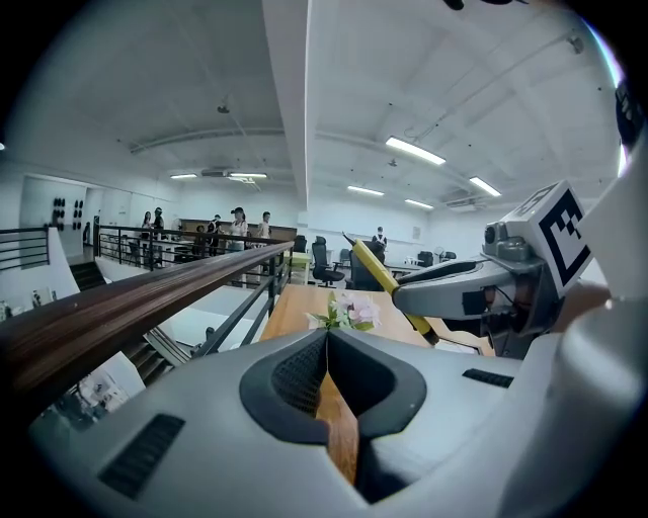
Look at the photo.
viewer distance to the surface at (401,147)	223 cm
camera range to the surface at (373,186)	528 cm
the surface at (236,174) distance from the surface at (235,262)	565 cm
